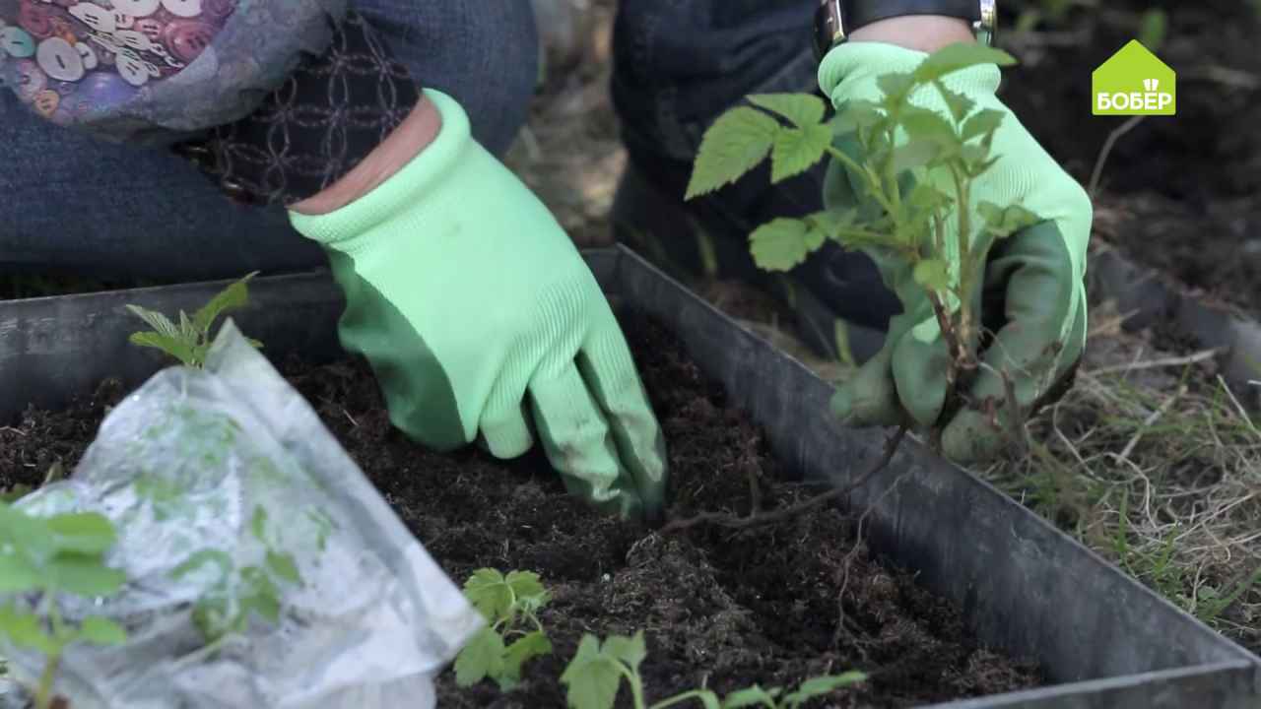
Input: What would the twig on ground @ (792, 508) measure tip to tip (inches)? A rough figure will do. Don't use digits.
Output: Five inches
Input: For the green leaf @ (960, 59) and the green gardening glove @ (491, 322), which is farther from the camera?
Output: The green gardening glove
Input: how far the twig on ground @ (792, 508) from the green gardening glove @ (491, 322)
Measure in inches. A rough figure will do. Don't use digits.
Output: Seven inches
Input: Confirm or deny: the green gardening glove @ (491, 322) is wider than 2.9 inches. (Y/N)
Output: Y
